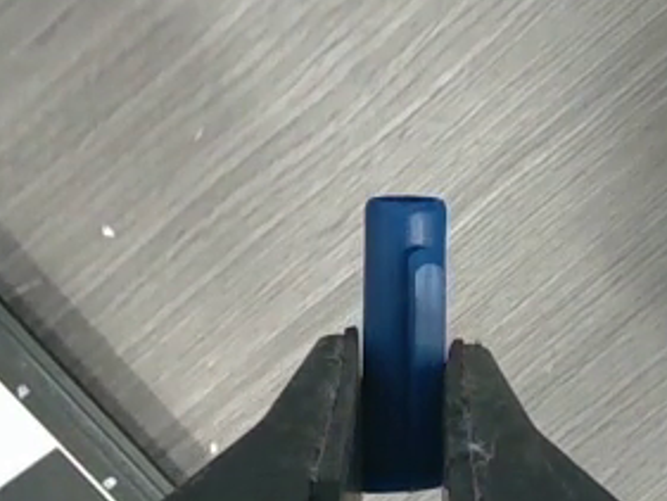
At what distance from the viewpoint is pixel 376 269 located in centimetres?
13.6

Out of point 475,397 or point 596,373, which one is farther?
point 596,373

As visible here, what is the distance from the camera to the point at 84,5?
266mm

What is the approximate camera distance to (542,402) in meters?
0.320

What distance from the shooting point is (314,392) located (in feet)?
0.390

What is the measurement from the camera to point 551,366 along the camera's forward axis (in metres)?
0.316

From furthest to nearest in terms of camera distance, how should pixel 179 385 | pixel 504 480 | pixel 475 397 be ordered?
pixel 179 385, pixel 475 397, pixel 504 480

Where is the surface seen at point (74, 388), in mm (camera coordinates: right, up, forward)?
(-68, -36, 278)

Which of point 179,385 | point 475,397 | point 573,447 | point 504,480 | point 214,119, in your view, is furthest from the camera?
point 573,447

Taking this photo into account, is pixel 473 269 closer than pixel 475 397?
No

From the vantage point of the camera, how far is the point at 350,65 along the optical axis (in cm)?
27.9

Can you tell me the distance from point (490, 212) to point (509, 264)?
18mm

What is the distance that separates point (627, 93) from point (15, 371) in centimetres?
18.5

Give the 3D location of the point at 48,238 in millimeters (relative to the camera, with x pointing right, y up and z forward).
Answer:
(-76, 3, 284)

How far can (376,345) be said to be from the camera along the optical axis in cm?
13.5

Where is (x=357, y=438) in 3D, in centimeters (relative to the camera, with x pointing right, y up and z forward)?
(0.3, -2.4, 13.0)

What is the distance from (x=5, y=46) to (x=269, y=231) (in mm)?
84

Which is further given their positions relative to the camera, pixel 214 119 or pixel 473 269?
pixel 473 269

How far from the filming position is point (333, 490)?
95 mm

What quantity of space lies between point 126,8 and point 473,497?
209 mm

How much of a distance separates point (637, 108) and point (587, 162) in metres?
0.021

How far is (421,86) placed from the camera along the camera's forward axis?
0.283 meters

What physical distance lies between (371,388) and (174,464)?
0.189 m
